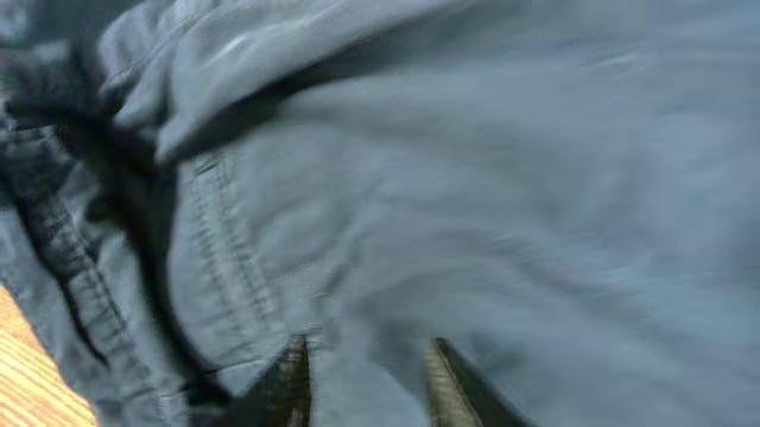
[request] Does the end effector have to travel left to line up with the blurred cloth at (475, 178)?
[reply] nope
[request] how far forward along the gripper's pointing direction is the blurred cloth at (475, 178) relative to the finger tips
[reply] Still 49 mm.
